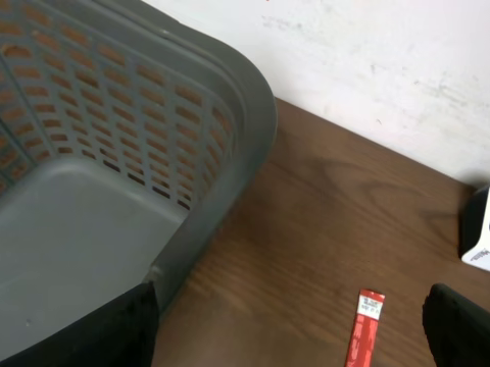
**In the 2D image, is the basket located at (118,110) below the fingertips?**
no

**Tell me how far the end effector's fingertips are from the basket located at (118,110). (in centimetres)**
30.5 centimeters

